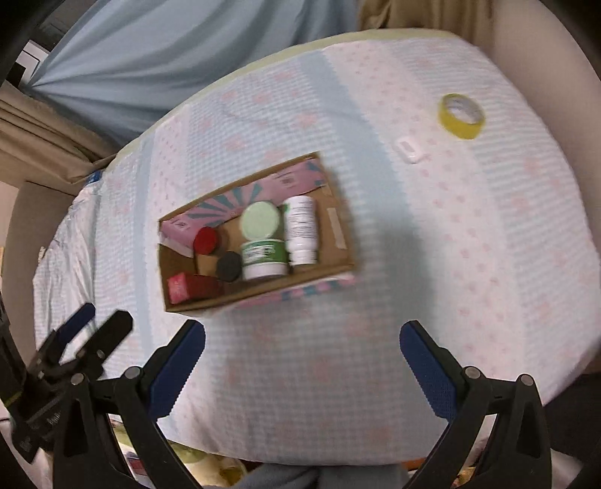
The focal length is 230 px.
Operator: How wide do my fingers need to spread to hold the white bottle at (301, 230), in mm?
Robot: Best guess: 49 mm.
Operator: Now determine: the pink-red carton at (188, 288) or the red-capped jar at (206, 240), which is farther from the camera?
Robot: My answer is the red-capped jar.
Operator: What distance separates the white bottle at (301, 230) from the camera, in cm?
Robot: Its depth is about 32.9 cm.
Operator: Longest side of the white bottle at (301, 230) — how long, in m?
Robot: My estimate is 0.103 m.
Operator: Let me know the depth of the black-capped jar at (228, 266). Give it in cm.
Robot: Close to 35.9 cm.
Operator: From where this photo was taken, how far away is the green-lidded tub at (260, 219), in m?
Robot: Depth: 0.357 m.
